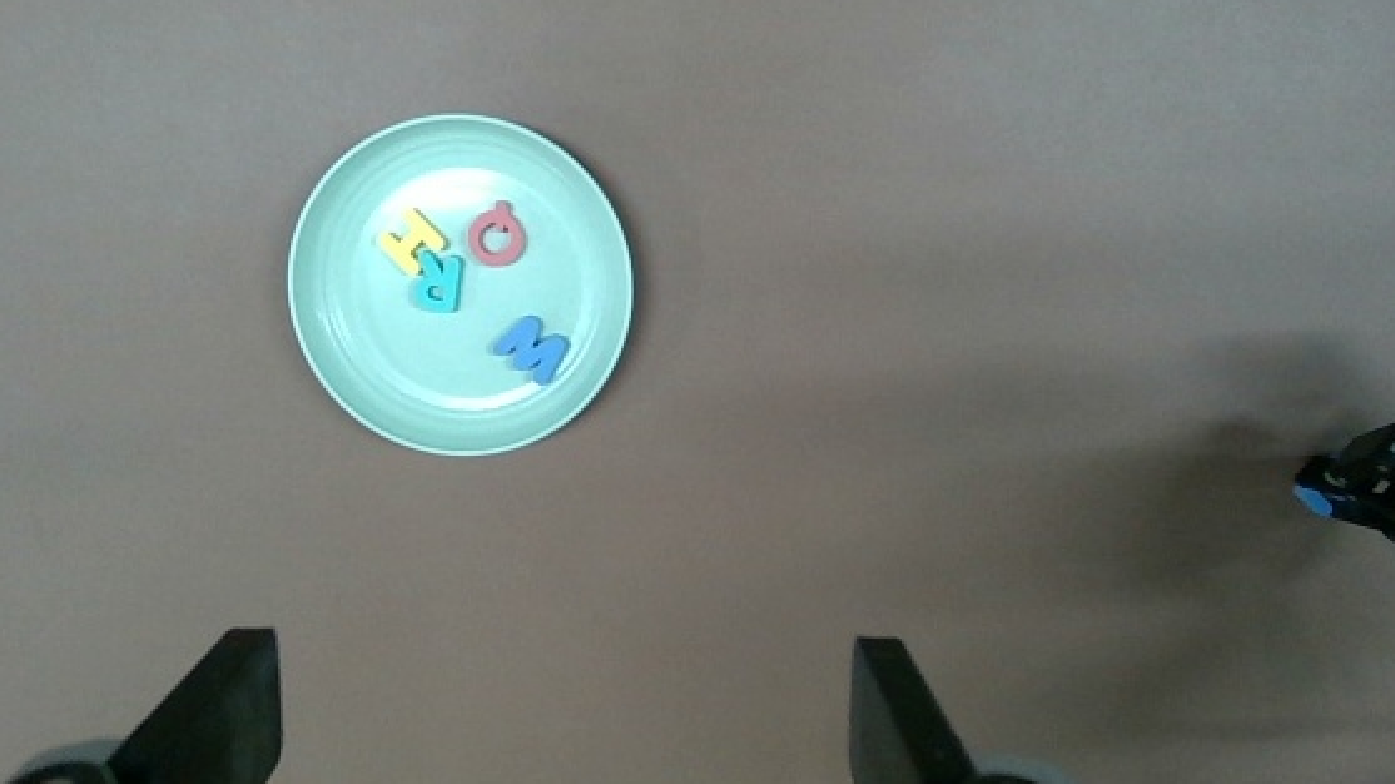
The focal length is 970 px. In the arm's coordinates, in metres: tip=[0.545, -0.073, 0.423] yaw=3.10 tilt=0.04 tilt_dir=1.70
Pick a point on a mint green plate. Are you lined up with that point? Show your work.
Mint green plate: pixel (467, 381)
Spot straight below the gripper: (607, 334)
Offset right in the picture: about -0.086 m
Offset up in the picture: about -0.029 m
Picture right, in the arm's axes = (cos(yaw), sin(yaw)) = (cos(3.10), sin(3.10)) = (-0.999, 0.042)
Picture up, in the arm's axes = (-sin(yaw), cos(yaw)) = (-0.042, -0.999)
Move = offset right * picture right + offset up * picture up = -0.086 * (-0.999, 0.042) + (-0.029) * (-0.042, -0.999) = (0.087, 0.025) m
New position = tip + move = (0.545, -0.073) + (0.087, 0.025) = (0.632, -0.048) m
Distance to move = sqrt(0.087^2 + 0.025^2) = 0.091 m
Lined up (within 0.02 m)? 0.091 >= 0.02, so no
